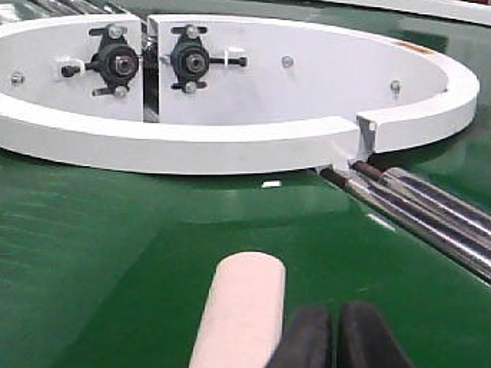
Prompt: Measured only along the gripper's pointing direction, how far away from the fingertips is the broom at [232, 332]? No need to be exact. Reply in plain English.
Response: In the gripper's forward direction, the gap from the tips to the broom at [232, 332] measures 7 inches.

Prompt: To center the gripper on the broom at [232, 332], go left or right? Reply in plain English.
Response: In the photo, the broom at [232, 332] is found to the left of the gripper.

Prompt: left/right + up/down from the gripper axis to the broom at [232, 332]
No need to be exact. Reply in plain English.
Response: To line the gripper up with the broom at [232, 332] in its own frame, it should move 2 inches left and 4 inches down.

